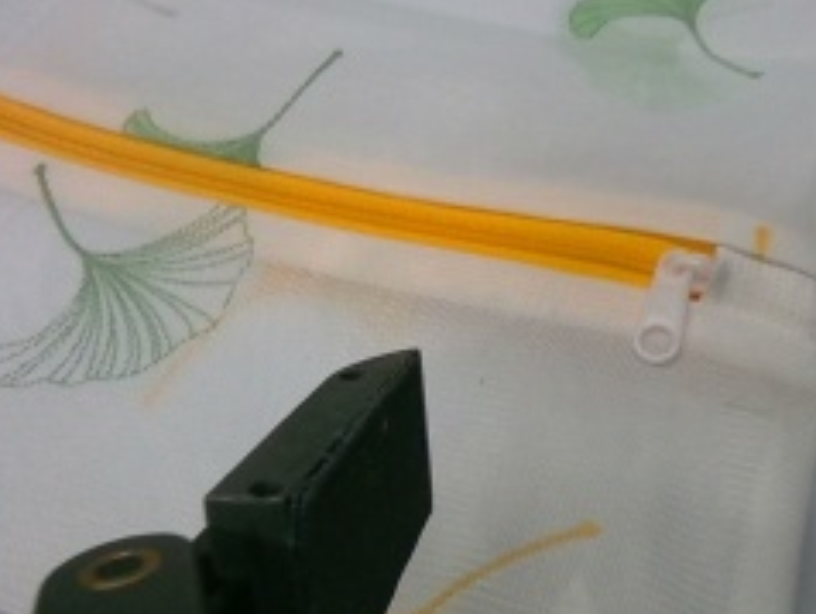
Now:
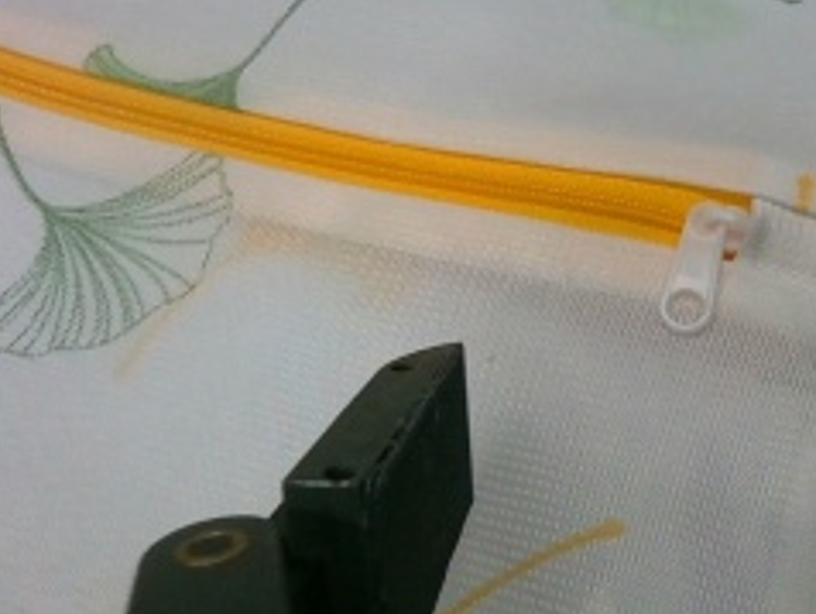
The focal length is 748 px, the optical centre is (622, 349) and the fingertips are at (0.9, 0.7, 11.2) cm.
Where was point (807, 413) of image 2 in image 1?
[764, 434]
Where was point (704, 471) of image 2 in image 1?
[671, 483]
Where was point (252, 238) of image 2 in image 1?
[269, 280]
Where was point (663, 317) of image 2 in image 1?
[636, 349]
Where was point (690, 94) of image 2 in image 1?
[663, 156]
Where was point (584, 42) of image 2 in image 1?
[569, 110]
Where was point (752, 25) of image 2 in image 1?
[719, 96]
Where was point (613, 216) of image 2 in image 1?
[593, 261]
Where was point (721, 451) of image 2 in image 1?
[686, 465]
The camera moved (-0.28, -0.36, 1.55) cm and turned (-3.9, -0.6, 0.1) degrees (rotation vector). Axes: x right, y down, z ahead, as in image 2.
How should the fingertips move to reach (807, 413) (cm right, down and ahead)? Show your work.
In image 1: (764, 434)
Lens distortion: small
Without the rotation = (764, 434) rotated by (3.9, 0.6, -0.1) degrees = (771, 383)
Parallax in x = 771 - 807 = -36 px
Pixels from centre = 771 - 622 = 149 px
Depth = (focal length * move right - pixels from centre * move ahead) / parallax = (748 * (-0.28) - 149 * 1.55) / (-36) = (-209.44 - 230.95) / (-36) = -440.39 / (-36) = 12.2 cm
Right of the camera = (x - centre x) * depth / focal length = (807 - 622) * 12.2 / 748 = 3.0 cm
Down from the camera = (y - centre y) * depth / focal length = (413 - 349) * 12.2 / 748 = 1.0 cm
Offset = (right, down, depth) - fingertips = (3.0, 1.0, 12.2) - (0.9, 0.7, 11.2) = (2.1, 0.3, 1.0) cm
Is that point where the fingertips would close? maybe
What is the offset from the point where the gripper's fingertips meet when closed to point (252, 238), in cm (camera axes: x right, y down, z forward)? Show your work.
In image 1: (269, 280)
Lens distortion: small
Without the rotation = (269, 280) rotated by (3.9, 0.6, -0.1) degrees = (275, 229)
Parallax in x = 275 - 252 = 23 px
Pixels from centre = 275 - 622 = -347 px
Depth = (focal length * move right - pixels from centre * move ahead) / parallax = (748 * (-0.28) - (-347) * 1.55) / 23 = (-209.44 - (-537.85)) / 23 = 328.41 / 23 = 14.3 cm
Right of the camera = (x - centre x) * depth / focal length = (252 - 622) * 14.3 / 748 = -7.1 cm
Down from the camera = (y - centre y) * depth / focal length = (238 - 349) * 14.3 / 748 = -2.1 cm
Offset = (right, down, depth) - fingertips = (-7.1, -2.1, 14.3) - (0.9, 0.7, 11.2) = (-8.0, -2.8, 3.1) cm
Is that point where the fingertips would close? no
